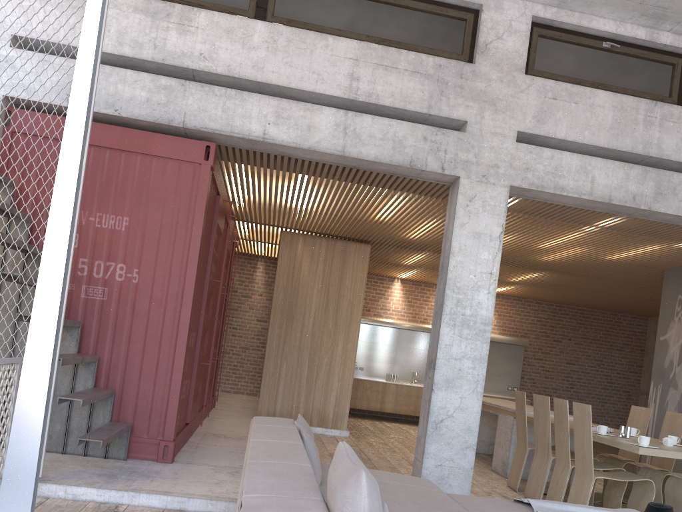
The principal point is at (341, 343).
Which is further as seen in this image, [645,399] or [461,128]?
[645,399]

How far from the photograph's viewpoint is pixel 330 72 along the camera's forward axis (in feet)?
18.5

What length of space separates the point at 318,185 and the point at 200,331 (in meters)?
2.17

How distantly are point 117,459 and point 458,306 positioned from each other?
141 inches

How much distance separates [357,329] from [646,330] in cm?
889

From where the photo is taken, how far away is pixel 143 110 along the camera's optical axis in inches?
214

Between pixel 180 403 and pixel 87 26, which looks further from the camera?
pixel 180 403

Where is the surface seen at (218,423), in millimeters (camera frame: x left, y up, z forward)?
(1782, -1153, 8472)

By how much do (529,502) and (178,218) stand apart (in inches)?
157

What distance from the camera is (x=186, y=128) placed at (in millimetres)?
5491

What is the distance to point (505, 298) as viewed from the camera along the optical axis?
14.1 metres

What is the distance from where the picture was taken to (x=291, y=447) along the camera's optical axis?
3266 millimetres

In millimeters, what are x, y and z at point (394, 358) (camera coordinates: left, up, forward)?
(-1226, -325, 13354)

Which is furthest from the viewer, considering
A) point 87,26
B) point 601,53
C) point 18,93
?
point 601,53

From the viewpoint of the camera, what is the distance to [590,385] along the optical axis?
47.4 feet

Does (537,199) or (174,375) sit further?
(537,199)

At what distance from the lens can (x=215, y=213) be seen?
21.8ft

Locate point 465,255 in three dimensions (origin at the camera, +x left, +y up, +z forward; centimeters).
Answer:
(-125, 88, 583)

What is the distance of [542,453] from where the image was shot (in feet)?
21.4

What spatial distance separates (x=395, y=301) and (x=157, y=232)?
876 centimetres

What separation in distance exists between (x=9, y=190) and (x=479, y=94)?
4551 millimetres

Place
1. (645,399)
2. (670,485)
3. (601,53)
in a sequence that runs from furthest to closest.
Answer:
(645,399) → (601,53) → (670,485)

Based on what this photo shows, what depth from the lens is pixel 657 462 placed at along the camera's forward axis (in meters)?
6.81
